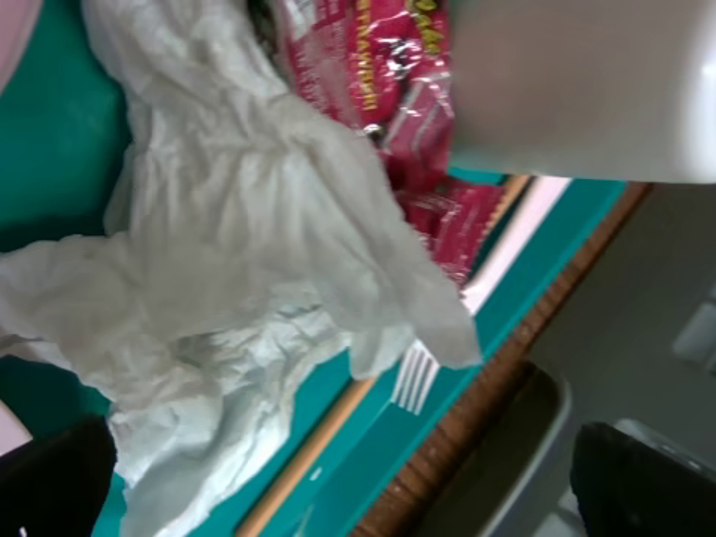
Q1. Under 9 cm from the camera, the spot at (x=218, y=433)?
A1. No

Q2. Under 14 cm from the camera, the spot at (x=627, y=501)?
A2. Yes

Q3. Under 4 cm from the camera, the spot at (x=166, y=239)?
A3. No

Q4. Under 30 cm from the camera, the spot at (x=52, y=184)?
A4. Yes

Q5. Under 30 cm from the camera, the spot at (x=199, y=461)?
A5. Yes

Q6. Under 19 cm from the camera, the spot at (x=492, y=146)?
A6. Yes

